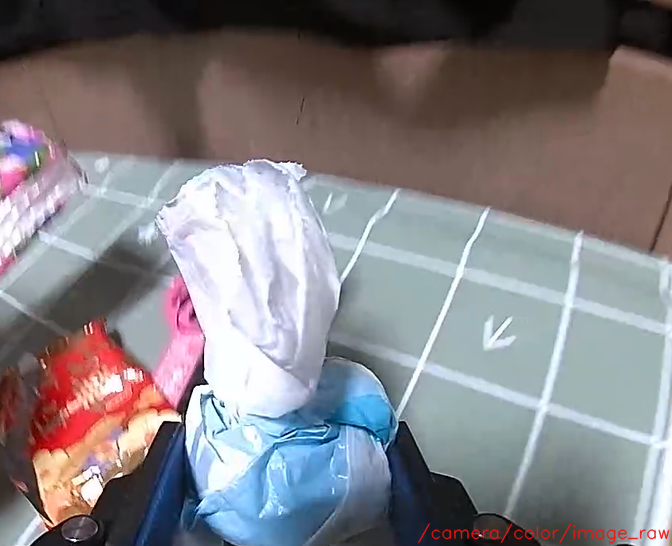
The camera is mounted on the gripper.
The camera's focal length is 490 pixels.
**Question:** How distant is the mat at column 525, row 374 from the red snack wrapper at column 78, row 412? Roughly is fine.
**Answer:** It comes to 17cm.

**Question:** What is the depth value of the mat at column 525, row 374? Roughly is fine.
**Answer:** Roughly 17cm.

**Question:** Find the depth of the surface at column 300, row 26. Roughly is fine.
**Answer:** I'd say 20cm.

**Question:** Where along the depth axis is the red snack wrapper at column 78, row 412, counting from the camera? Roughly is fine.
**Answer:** Roughly 15cm.

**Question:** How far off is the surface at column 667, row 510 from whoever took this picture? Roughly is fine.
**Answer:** The camera is 13cm from the surface at column 667, row 510.

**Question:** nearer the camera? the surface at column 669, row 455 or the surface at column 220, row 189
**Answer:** That's the surface at column 220, row 189.

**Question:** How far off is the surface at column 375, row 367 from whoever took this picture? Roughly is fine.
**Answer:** That's 18cm.

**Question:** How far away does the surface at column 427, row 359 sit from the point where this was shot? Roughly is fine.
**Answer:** Approximately 18cm.

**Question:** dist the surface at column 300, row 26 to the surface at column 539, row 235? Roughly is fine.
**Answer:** It's about 15cm.

